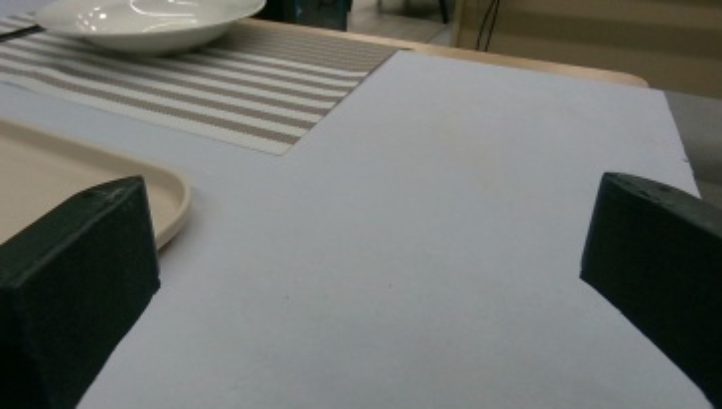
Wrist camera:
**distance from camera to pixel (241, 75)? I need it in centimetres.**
Pixel (241, 75) sits about 36.3 centimetres away.

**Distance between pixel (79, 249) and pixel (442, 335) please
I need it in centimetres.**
Roughly 13.2 centimetres.

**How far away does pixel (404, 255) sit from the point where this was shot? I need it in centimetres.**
About 19.9 centimetres.

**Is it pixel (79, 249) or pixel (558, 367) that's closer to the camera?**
pixel (79, 249)

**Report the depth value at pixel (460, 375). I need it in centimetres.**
Its depth is about 15.2 centimetres.

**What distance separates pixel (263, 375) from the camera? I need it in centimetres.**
Approximately 14.9 centimetres.

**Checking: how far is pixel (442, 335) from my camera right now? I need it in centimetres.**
Looks like 16.5 centimetres.

